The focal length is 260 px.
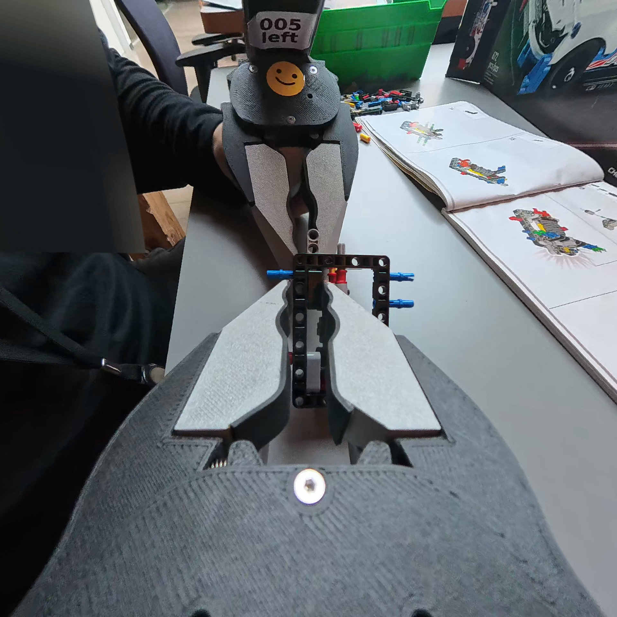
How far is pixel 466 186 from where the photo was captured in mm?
281

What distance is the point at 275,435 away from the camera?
75 millimetres

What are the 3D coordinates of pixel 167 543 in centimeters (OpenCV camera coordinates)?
(-2.3, 3.9, 4.3)

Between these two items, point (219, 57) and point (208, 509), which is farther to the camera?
point (219, 57)

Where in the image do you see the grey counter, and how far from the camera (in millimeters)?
[417, 334], 198 millimeters

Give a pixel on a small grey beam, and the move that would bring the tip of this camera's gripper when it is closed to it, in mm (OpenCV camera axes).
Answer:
[313,239], offset (4, -31, 17)

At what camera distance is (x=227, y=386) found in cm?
7.5

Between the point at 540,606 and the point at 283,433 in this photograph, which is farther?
the point at 283,433

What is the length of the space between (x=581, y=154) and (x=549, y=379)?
298 millimetres

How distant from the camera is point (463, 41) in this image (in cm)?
46.5

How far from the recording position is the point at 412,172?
30.8 cm

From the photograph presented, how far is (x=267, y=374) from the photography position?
0.257ft

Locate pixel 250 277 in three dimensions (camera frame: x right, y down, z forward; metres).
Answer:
(-0.053, -0.029, 0.238)

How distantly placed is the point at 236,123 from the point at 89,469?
0.907 feet

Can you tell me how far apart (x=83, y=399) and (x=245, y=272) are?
157 mm

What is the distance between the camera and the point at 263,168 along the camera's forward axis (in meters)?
0.17

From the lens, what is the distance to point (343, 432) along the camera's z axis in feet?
0.24

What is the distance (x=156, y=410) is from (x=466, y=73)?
2.334 feet

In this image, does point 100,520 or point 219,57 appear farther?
point 219,57

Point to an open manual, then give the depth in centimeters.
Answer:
(500, 187), 28.3 centimeters
